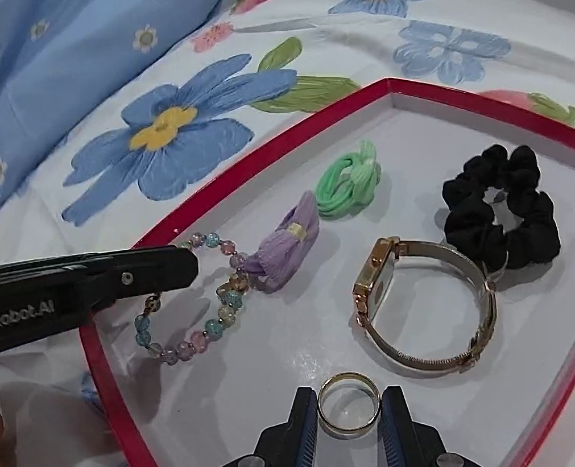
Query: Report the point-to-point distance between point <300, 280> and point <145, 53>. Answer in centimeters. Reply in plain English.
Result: Point <300, 280> and point <145, 53> are 54.6cm apart.
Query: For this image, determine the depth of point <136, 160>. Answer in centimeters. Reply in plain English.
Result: The estimated depth of point <136, 160> from the camera is 33.2cm.
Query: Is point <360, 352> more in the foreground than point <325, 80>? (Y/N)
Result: Y
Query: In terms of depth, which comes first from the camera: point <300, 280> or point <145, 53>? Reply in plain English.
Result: Of the two, point <300, 280> and point <145, 53>, the one nearest the camera is point <300, 280>.
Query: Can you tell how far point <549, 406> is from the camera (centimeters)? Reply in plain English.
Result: Measured from the camera, point <549, 406> is 8.8cm away.
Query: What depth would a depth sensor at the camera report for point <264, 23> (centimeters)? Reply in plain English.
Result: In camera coordinates, point <264, 23> has a depth of 44.7cm.
